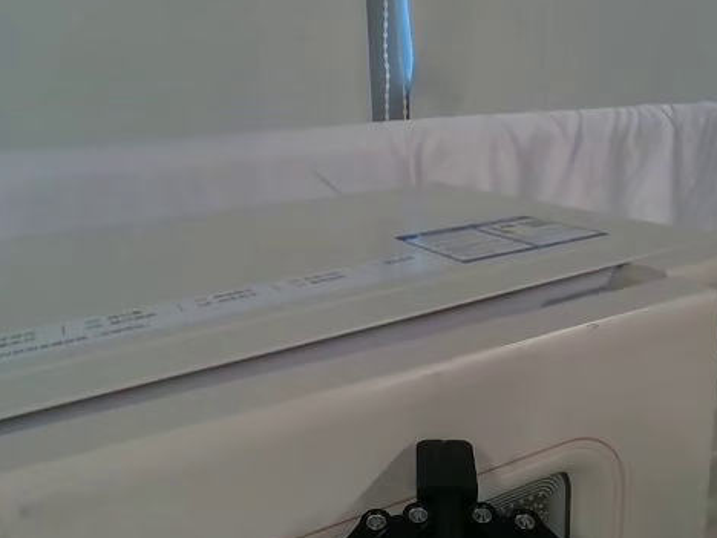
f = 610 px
[request] Compute the depth of the point at (468, 26) in camera coordinates.
Options: 43 centimeters | 85 centimeters
[reply] 85 centimeters
[request] quick q: the point at (212, 8) under 35 centimeters from the cam?
Options: No | Yes
[reply] No
[request] How far from the camera would you say the point at (350, 140) is?
Options: 36 centimeters | 55 centimeters
[reply] 55 centimeters
[request] Please report how much more distance separates the camera from the point at (622, 200) than from the point at (420, 170).
Options: 7 centimeters | 13 centimeters | 4 centimeters
[reply] 13 centimeters
[request] What is the depth value of the point at (242, 198)?
Options: 51 centimeters | 27 centimeters | 14 centimeters
[reply] 51 centimeters
[request] Would the point at (183, 189) be more than 25 centimeters from the camera in this shot?
Options: No | Yes
[reply] Yes
[request] How much distance lies between the point at (420, 170) and the point at (242, 198), point to point?
Options: 12 centimeters | 17 centimeters
[reply] 17 centimeters
